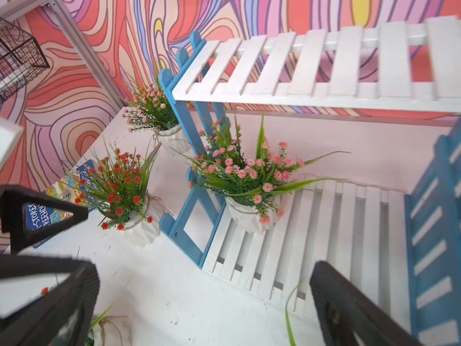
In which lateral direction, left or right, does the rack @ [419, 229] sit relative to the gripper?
Right, as far as I can tell.
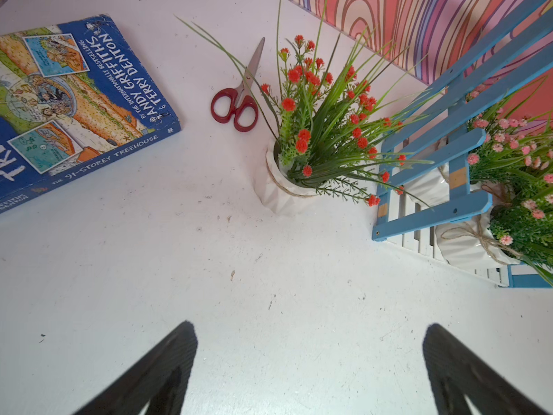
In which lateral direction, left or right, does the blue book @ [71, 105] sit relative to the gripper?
Left, as far as I can tell.
